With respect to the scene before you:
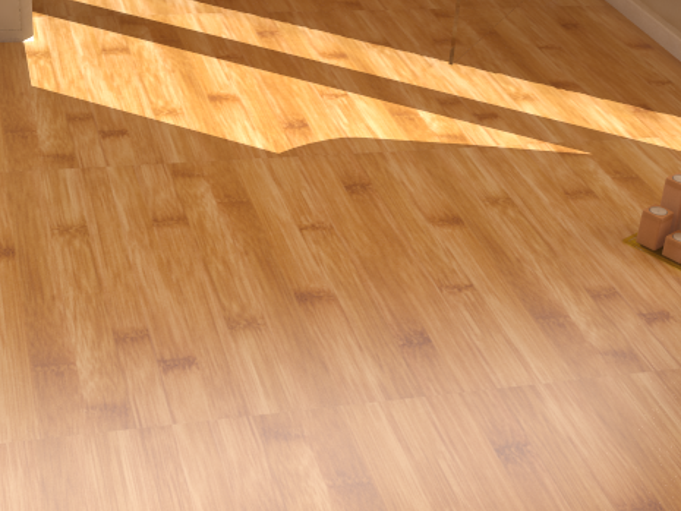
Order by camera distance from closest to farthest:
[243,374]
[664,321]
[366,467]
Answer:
[366,467] → [243,374] → [664,321]

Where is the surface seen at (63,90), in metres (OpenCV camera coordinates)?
(-0.61, -0.36, 2.88)

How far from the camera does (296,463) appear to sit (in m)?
1.84

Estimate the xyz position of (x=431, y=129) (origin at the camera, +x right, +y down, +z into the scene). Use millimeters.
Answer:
(200, -276, 2847)

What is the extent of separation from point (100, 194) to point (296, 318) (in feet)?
1.79

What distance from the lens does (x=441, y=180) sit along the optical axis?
104 inches

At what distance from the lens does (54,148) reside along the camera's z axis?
2633mm

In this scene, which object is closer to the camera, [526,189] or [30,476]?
[30,476]

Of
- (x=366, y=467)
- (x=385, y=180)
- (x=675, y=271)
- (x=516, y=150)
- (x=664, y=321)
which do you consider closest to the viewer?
(x=366, y=467)

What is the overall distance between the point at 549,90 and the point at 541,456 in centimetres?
140

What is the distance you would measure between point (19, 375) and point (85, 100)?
1.02 m

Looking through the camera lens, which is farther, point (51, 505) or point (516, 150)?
point (516, 150)

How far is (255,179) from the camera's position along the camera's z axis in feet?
8.47

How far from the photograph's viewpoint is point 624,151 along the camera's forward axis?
2822 mm

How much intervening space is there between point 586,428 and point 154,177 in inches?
40.8

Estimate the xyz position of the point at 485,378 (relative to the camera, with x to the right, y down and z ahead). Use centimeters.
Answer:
(23, 19, 205)

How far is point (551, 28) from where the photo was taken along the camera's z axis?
11.3 feet

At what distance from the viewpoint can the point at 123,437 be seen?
1.86 m

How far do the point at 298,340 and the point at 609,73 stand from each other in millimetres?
1452

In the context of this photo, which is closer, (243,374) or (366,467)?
(366,467)

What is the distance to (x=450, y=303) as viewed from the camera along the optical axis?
2234mm

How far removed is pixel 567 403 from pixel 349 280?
0.47 metres

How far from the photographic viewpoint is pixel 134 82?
294 cm
